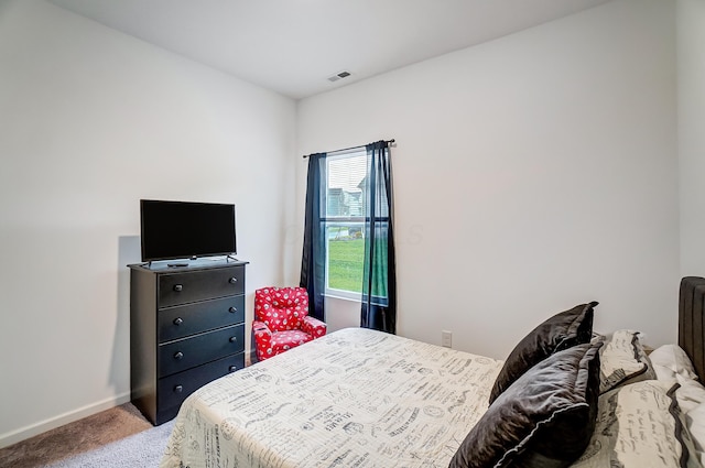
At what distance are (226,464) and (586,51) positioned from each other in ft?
10.1

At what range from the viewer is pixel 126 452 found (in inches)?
75.3

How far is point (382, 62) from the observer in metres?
2.84

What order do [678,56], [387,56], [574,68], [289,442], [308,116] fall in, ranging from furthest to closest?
[308,116] → [387,56] → [574,68] → [678,56] → [289,442]

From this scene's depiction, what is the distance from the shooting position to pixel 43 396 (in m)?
2.10

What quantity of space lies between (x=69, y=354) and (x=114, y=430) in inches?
24.1

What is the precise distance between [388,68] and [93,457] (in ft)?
11.8

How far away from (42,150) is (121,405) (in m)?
1.92

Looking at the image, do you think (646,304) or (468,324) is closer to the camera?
(646,304)

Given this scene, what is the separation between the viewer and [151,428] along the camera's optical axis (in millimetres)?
2139

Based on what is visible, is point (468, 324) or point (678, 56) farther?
point (468, 324)

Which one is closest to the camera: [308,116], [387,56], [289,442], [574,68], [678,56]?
[289,442]

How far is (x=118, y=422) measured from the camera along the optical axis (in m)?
2.21

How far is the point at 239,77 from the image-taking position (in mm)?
3184

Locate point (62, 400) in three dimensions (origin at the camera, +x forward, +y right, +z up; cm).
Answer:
(217, -199, -114)

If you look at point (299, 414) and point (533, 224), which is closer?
point (299, 414)

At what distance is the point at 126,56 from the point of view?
2.44 metres

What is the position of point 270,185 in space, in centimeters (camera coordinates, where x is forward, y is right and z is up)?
(352, -91, 54)

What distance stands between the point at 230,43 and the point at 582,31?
2.58 m

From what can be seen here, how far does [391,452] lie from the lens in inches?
44.6

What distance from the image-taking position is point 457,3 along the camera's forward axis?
2062 mm

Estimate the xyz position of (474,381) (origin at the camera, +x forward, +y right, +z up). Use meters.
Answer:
(1.66, 0.64, -0.78)

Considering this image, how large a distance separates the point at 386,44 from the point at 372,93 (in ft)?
1.92
